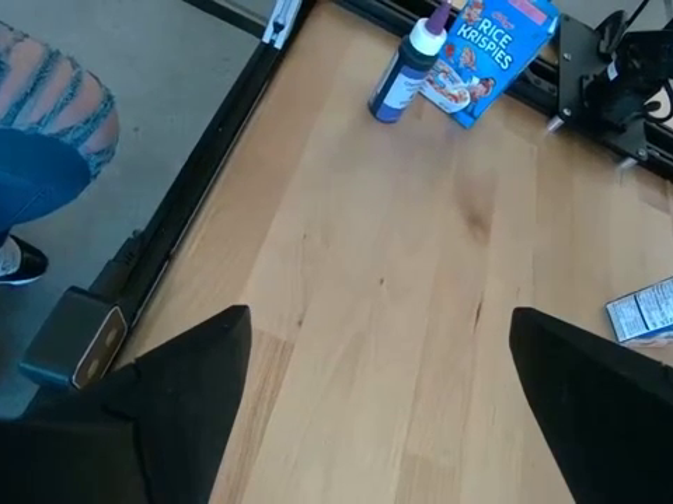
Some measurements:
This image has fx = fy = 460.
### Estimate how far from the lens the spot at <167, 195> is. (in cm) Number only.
33

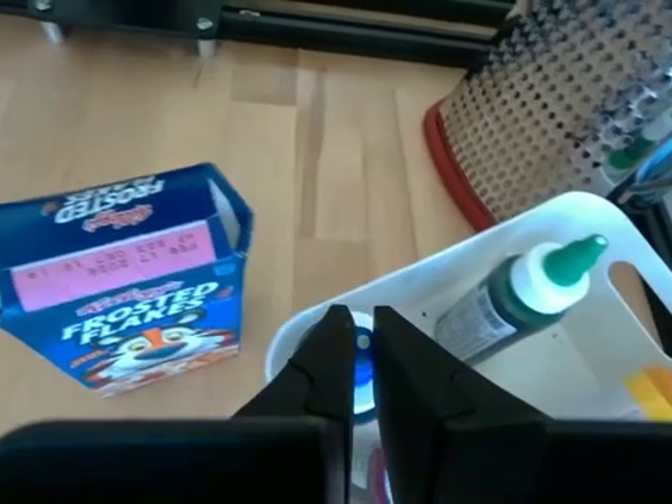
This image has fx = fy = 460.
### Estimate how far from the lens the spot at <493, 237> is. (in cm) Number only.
22

